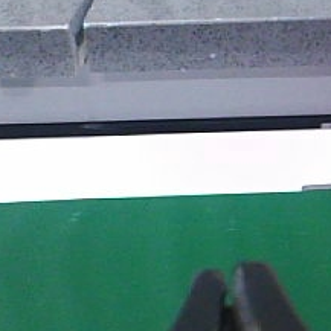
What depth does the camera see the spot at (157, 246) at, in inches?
14 inches.

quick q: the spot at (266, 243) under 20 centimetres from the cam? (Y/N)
N.

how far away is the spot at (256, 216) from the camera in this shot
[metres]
0.37 metres.

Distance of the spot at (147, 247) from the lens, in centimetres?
36 centimetres.

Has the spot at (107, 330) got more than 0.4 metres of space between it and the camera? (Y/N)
N.

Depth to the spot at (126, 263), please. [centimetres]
35 centimetres.

